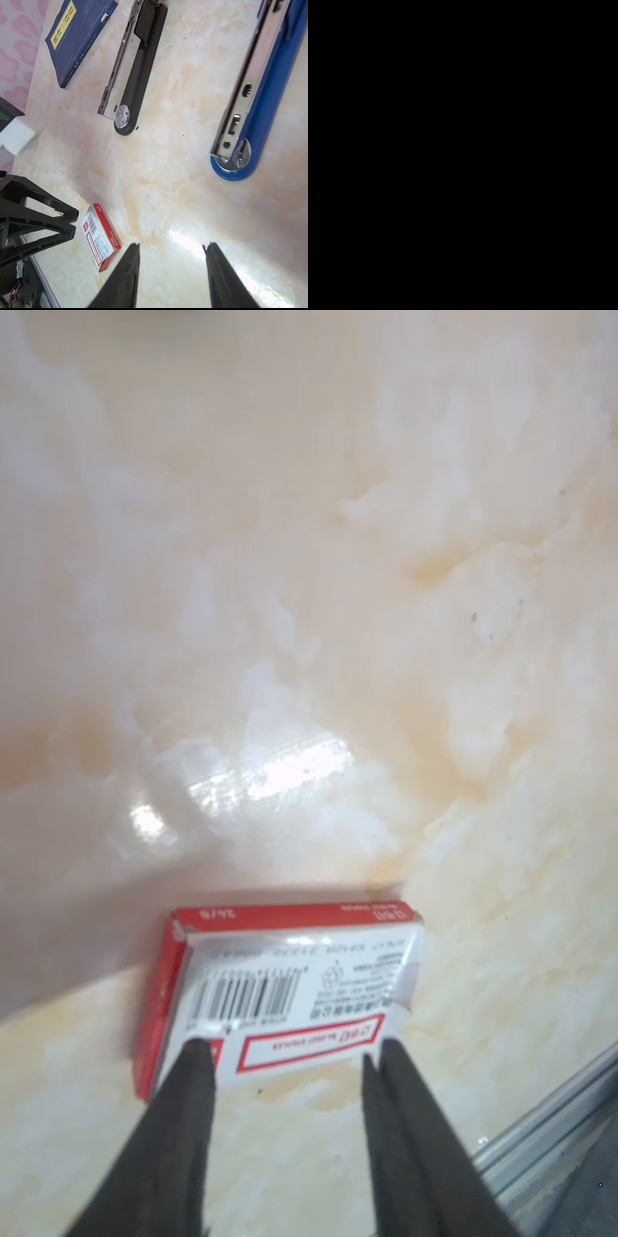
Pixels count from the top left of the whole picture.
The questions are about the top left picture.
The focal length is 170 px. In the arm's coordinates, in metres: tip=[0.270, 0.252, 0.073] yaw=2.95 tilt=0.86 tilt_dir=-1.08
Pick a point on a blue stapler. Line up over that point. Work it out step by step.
Blue stapler: at (274, 106)
Going straight down, the gripper lands at: (214, 228)
Error right in the image ≈ 0.051 m
Error up in the image ≈ 0.086 m
Image right, in the arm's axes = (cos(yaw), sin(yaw)) = (cos(2.95), sin(2.95)) = (-0.982, 0.190)
Image up, in the arm's axes = (-sin(yaw), cos(yaw)) = (-0.190, -0.982)
Move = error right * image right + error up * image up = 0.051 * (-0.982, 0.190) + 0.086 * (-0.190, -0.982) = (-0.066, -0.075) m
Target = tip + move = (0.270, 0.252) + (-0.066, -0.075) = (0.204, 0.177) m
Length of the move = sqrt((-0.066)^2 + (-0.075)^2) = 0.100 m
Lined up already (within 0.02 m)? 0.100 >= 0.02, so no
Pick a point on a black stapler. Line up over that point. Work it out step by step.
Black stapler: at (139, 66)
Going straight down, the gripper lands at: (214, 228)
Error right in the image ≈ -0.083 m
Error up in the image ≈ 0.168 m
Image right, in the arm's axes = (cos(yaw), sin(yaw)) = (cos(2.95), sin(2.95)) = (-0.982, 0.190)
Image up, in the arm's axes = (-sin(yaw), cos(yaw)) = (-0.190, -0.982)
Move = error right * image right + error up * image up = -0.083 * (-0.982, 0.190) + 0.168 * (-0.190, -0.982) = (0.050, -0.181) m
Target = tip + move = (0.270, 0.252) + (0.050, -0.181) = (0.320, 0.071) m
Length of the move = sqrt(0.050^2 + (-0.181)^2) = 0.188 m
Lined up already (within 0.02 m)? 0.188 >= 0.02, so no
